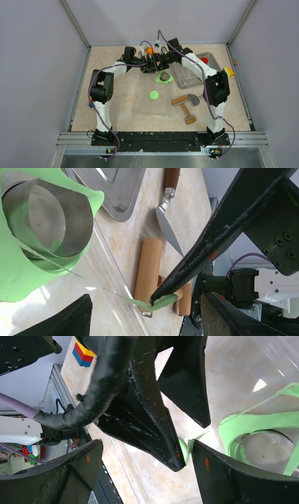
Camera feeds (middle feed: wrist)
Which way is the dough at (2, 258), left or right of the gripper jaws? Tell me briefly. That's left.
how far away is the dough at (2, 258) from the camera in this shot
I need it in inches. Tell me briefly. 7.5 inches or so.
